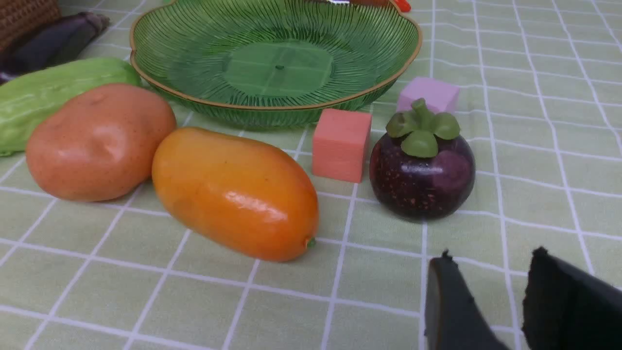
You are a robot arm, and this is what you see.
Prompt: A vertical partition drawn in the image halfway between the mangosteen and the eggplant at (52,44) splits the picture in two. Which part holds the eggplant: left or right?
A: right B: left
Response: B

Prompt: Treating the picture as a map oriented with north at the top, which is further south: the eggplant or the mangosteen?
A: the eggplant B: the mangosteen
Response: B

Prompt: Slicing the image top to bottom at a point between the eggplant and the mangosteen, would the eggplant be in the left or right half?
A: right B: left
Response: B

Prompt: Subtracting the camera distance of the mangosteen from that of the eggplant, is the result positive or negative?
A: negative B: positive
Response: B

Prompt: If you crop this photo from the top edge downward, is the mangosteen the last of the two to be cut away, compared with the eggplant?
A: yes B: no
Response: A

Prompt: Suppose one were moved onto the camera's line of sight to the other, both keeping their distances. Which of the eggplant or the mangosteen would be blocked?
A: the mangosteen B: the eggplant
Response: B

